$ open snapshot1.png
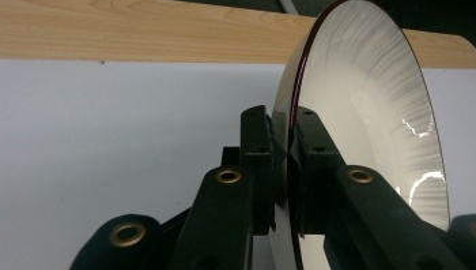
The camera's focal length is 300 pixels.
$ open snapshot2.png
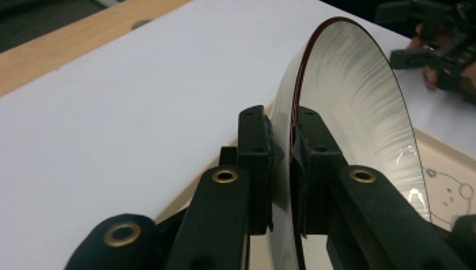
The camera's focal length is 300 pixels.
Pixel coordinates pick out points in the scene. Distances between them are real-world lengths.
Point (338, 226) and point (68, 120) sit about 12.6 inches from each other.
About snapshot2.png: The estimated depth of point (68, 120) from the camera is 12.6 inches.
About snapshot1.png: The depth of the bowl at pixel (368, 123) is 6.9 inches.
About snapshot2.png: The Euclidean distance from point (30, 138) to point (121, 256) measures 12.1 inches.
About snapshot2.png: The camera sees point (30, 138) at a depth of 11.9 inches.
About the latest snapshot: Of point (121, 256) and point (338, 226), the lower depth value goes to point (121, 256).
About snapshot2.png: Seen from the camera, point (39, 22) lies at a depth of 60.1 inches.
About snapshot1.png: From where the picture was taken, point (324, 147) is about 3.3 inches away.
